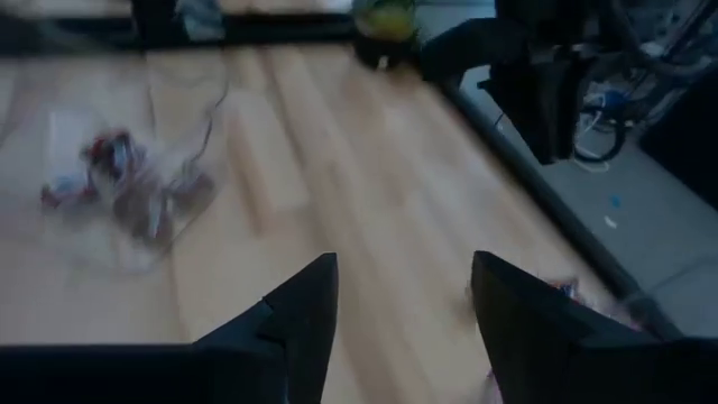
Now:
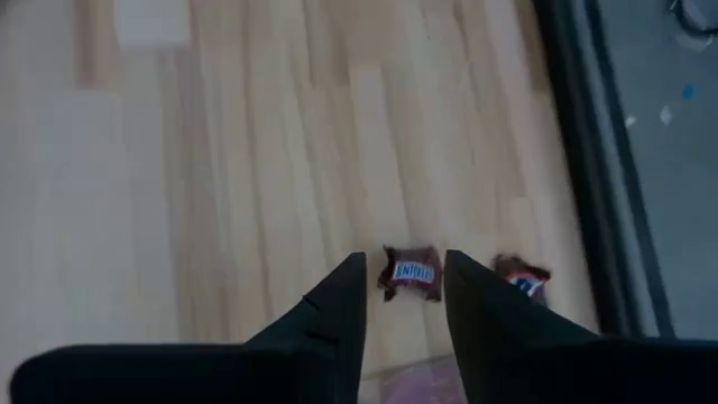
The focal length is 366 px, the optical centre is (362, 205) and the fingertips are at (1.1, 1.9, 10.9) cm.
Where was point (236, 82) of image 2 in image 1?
[343, 214]
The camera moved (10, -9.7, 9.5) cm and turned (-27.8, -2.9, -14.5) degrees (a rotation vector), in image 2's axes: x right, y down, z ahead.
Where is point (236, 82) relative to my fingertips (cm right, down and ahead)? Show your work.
In image 1: (343, 214)
Lens distortion: small
With the camera's turn undone = (343, 214) rotated by (27.8, 2.9, 14.5) degrees = (383, 22)
Shift in x = 383 − 236 = 147 px
Pixels from centre = 383 − 362 = 21 px
Depth = (focal length × move right − pixels from centre × move ahead) / shift = (366 × 10 − 21 × 9.5) / 147 = (3660 − 199.5) / 147 = 3460.5 / 147 = 23.5 cm
Right of the camera = (x − centre x) × depth / focal length = (236 − 362) × 23.5 / 366 = -8.1 cm
Down from the camera = (y − centre y) × depth / focal length = (82 − 205) × 23.5 / 366 = -7.9 cm
Offset = (right, down, depth) − fingertips = (-8.1, -7.9, 23.5) − (1.1, 1.9, 10.9) = (-9.2, -9.8, 12.6) cm
Between the fingers? no
